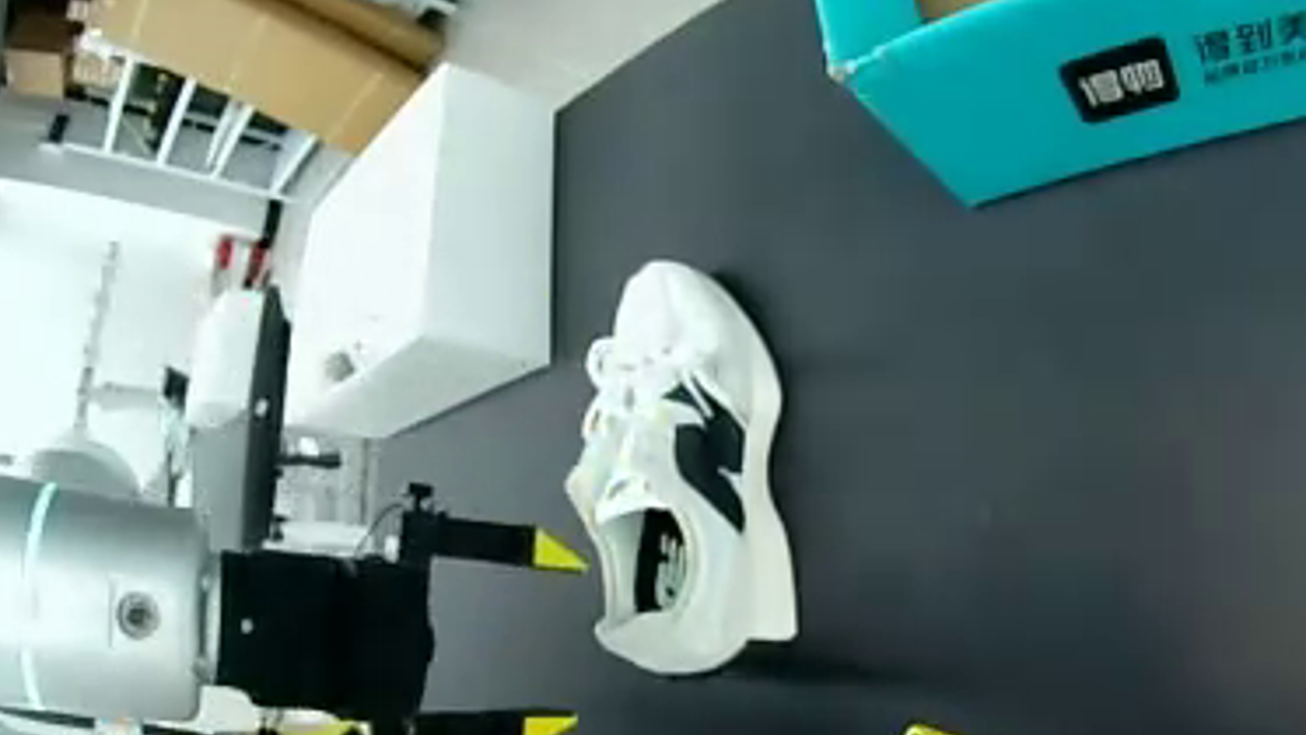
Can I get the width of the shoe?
12.9 cm
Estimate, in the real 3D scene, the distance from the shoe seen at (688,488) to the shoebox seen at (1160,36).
35.5 cm
